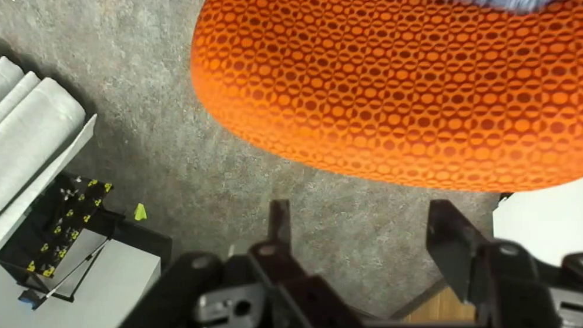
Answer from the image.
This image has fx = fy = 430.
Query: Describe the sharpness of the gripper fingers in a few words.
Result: Dark and somewhat blurry.
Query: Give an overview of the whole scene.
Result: A camera above a dark gripper looks down at a mottled grey floor. A large patterned, cushion-like object fills much of the upper part of the view. White rolls and a black item with yellow markings are on the left, and part of a white object shows at the right edge.
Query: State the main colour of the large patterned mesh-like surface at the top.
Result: It is mainly orange.
Query: point (56, 36) vs the point near (415, 87), which is further away
Result: point (56, 36)
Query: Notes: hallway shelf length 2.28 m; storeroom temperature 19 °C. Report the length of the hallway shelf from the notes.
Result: The hallway shelf is 2.28 m long.
Query: Point (87, 302) is how far from the camera? Measure in m.
Result: 2.46 meters
Query: How far is point (259, 201) from me, looking through this camera? Measure in m.
Result: 2.27 meters
